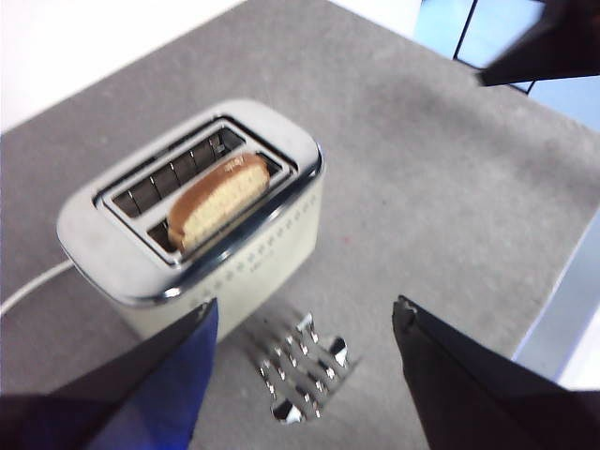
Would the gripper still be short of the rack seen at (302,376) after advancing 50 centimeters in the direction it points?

No

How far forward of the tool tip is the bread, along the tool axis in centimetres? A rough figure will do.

23 centimeters

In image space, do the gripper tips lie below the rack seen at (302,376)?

No

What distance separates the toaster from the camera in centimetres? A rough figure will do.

45 centimeters

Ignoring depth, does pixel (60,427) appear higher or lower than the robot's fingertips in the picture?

Lower

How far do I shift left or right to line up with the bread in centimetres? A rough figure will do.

Left by 8 centimeters

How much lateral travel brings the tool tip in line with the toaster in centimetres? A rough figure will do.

Left by 4 centimeters

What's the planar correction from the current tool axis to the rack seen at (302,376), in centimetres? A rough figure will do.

Left by 1 centimeter, down by 26 centimeters

